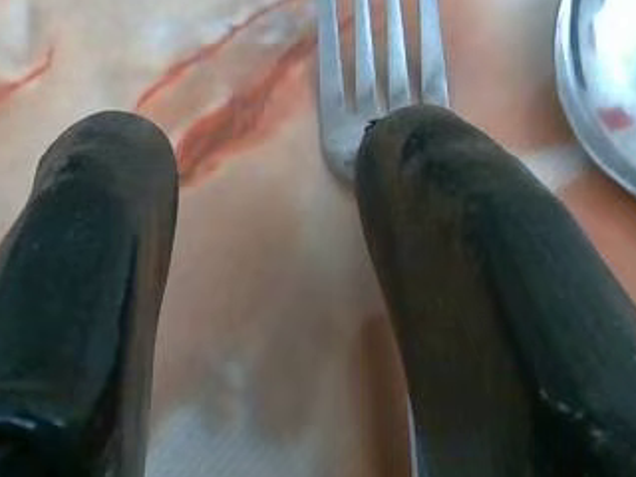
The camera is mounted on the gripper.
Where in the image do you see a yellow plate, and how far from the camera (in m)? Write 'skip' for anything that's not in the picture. skip
